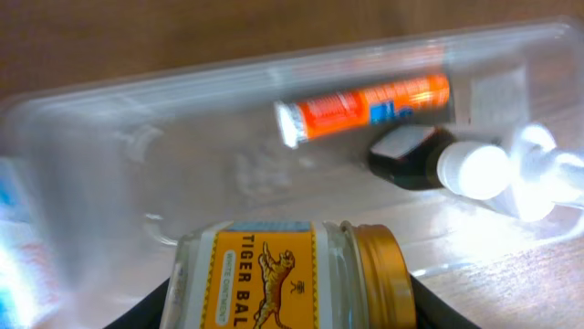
Estimate how far from the lens pixel (415, 169) is.
A: 96.3cm
B: 21.8cm
C: 58.7cm
D: 35.8cm
Answer: B
Which one is more in the foreground, pixel (94, 64) or pixel (557, 109)?
A: pixel (94, 64)
B: pixel (557, 109)
Answer: A
In this picture, how far from the camera is pixel (323, 63)?
A: 81.2cm
B: 26.3cm
C: 46.2cm
Answer: B
i need the depth for pixel (454, 255)
A: 14.5cm
B: 29.3cm
Answer: B
Tell me how far into the scene pixel (186, 56) sits, measured from the camera.
A: 12.0cm
B: 25.1cm
Answer: B
How far is pixel (265, 155) away from pixel (557, 109)?
A: 54.5cm
B: 8.4cm
C: 29.2cm
D: 15.6cm
Answer: C
How far is pixel (186, 56) away from pixel (323, 63)?
A: 25.3cm
B: 11.8cm
Answer: B
Compute the depth of pixel (265, 155) in camera coordinates.
A: 15.4cm
B: 26.4cm
Answer: B
